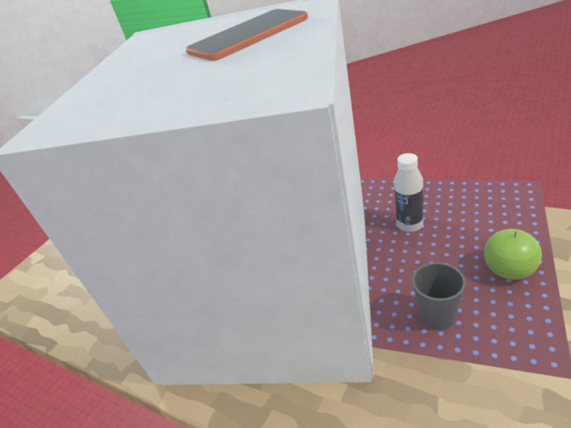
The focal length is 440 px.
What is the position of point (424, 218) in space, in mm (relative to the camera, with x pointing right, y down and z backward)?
(248, 8, -777)

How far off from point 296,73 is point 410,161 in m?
0.35

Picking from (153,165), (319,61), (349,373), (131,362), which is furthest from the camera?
(131,362)

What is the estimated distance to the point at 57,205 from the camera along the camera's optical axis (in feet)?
1.37

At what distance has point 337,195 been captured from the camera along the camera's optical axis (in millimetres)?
377

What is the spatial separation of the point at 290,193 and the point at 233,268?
0.12 metres

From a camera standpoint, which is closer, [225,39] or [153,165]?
[153,165]

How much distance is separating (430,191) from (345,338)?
1.410 feet

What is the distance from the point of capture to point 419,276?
59.3cm

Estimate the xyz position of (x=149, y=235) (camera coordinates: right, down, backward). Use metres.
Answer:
(-0.135, 0.022, -0.432)

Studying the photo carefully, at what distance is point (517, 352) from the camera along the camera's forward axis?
550mm

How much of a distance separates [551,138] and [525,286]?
205.1 cm

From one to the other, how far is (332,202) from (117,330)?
33.7cm

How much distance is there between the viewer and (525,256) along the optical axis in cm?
59.4

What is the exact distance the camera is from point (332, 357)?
0.53m

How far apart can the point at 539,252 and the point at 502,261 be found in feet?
0.17

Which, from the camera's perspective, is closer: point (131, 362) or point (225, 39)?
point (225, 39)

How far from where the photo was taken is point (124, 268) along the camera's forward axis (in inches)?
18.39

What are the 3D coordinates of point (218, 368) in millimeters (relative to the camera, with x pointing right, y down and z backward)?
(-88, 204, -576)

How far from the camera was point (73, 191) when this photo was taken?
405 millimetres

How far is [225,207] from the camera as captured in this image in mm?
399

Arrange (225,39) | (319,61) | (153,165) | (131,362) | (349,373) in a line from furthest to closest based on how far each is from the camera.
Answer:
(131,362), (349,373), (225,39), (319,61), (153,165)

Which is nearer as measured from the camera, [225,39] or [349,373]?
[225,39]
